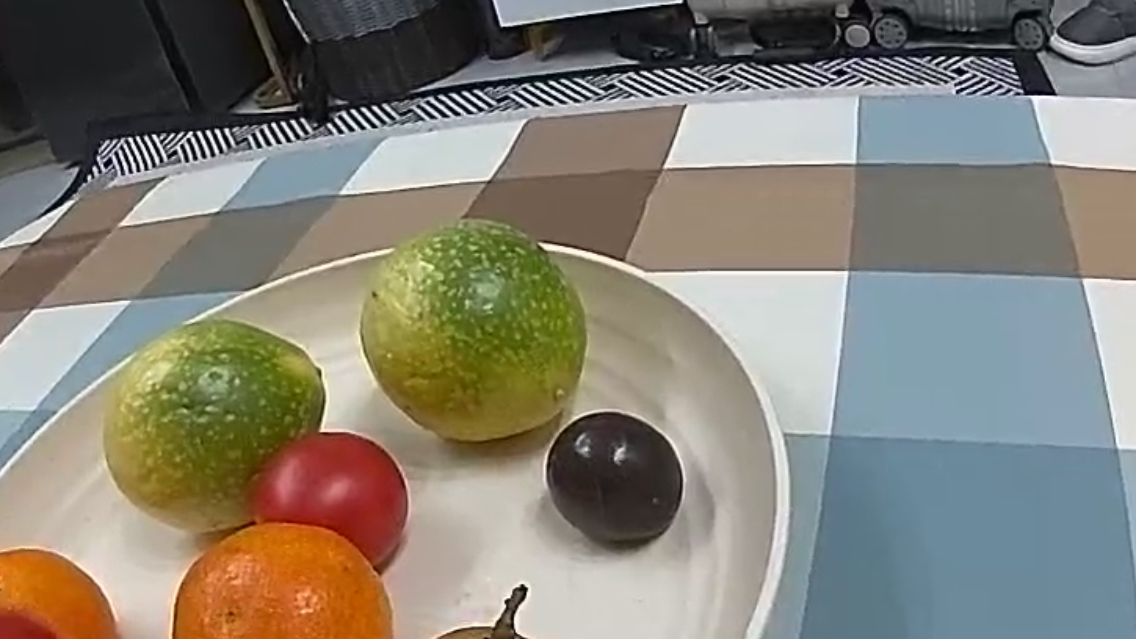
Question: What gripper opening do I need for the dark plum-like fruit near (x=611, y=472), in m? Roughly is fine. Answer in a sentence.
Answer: The estimated width of the dark plum-like fruit near (x=611, y=472) is 0.03 m.

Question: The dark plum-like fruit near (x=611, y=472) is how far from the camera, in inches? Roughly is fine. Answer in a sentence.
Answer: The distance between the lens and the dark plum-like fruit near (x=611, y=472) is 8 in.

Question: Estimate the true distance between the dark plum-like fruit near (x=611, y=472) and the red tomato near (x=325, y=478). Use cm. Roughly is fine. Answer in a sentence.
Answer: As the crow flies, the dark plum-like fruit near (x=611, y=472) to the red tomato near (x=325, y=478) is 6 cm.

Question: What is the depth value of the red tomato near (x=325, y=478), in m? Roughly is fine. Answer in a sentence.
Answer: Measured from the camera, the red tomato near (x=325, y=478) is 0.20 m away.

